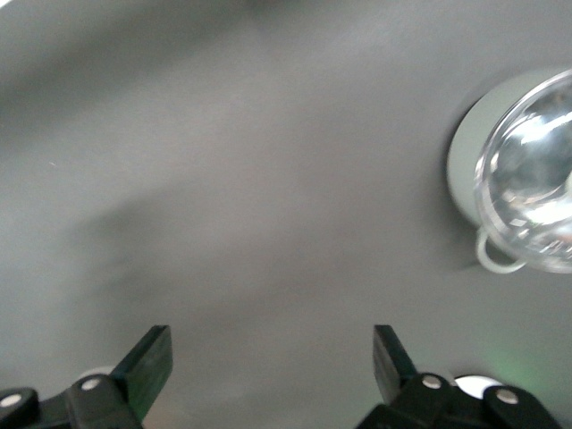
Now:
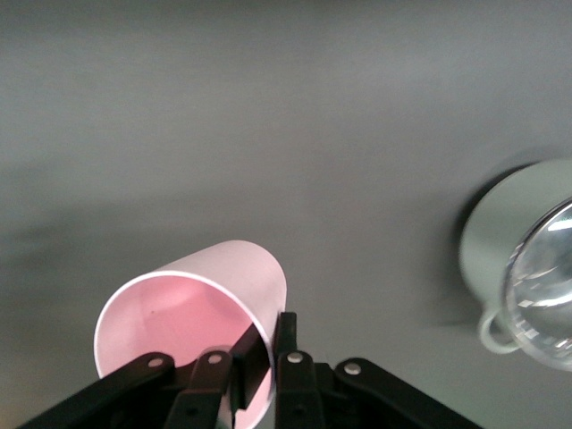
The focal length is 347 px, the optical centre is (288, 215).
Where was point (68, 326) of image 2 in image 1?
[144, 331]
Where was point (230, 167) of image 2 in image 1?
[228, 169]
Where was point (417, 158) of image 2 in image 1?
[384, 116]
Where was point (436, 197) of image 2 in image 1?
[414, 145]
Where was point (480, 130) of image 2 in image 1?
[435, 74]
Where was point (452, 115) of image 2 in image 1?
[403, 68]
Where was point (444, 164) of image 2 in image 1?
[411, 114]
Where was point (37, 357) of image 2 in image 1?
hidden
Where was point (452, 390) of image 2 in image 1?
[498, 331]
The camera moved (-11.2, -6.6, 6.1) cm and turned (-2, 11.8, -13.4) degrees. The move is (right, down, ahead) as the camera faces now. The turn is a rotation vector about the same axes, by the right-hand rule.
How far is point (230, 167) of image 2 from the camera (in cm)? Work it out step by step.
Same point in image 1: (228, 169)
Lens distortion: small
Corrected for the turn = (228, 169) rotated by (2, -11.8, 13.4) degrees = (166, 132)
Shift in x = 166 - 230 = -64 px
Pixels from centre = 166 - 288 = -122 px
Depth = (focal length · move right - pixels from centre · move ahead) / shift = (347 · (-11.2) - (-122) · 6.1) / (-64) = (-3886.4 - (-744.2)) / (-64) = -3142.2 / (-64) = 49.1 cm
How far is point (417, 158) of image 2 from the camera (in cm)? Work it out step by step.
Same point in image 1: (384, 116)
Lens distortion: small
Corrected for the turn = (384, 116) rotated by (2, -11.8, 13.4) degrees = (332, 123)
Shift in x = 332 - 417 = -85 px
Pixels from centre = 332 - 288 = 44 px
Depth = (focal length · move right - pixels from centre · move ahead) / shift = (347 · (-11.2) - 44 · 6.1) / (-85) = (-3886.4 - 268.4) / (-85) = -4154.8 / (-85) = 48.9 cm
